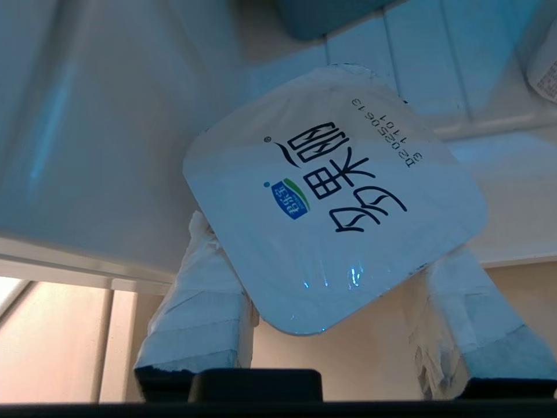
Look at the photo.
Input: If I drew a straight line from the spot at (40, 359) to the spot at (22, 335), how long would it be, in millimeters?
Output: I get 22 mm.
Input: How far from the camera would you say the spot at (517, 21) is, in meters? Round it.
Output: 0.17 m, roughly.
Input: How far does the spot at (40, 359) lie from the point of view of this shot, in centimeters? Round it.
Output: Estimated at 24 cm.
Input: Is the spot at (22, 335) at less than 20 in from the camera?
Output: Yep
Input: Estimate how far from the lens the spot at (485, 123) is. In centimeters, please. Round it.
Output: The camera is 16 cm from the spot at (485, 123).
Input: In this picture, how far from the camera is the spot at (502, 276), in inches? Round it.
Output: I'd estimate 7 in.
